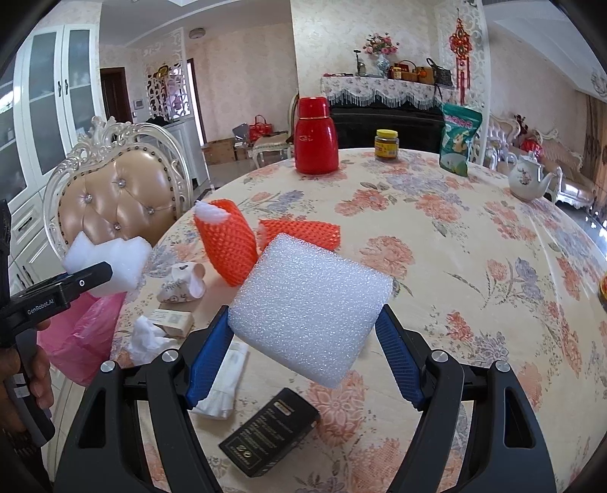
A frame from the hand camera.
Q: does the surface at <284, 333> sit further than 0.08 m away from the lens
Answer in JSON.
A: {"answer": true}
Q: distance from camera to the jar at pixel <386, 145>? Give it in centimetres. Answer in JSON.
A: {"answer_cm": 72.6}
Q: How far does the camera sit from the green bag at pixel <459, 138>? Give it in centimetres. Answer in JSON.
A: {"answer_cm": 59.7}
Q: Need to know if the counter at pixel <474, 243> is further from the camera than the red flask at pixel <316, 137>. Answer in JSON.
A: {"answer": false}
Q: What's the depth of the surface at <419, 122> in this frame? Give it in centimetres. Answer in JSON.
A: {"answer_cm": 199.3}
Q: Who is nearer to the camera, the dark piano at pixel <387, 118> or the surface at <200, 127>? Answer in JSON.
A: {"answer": "dark piano at pixel <387, 118>"}
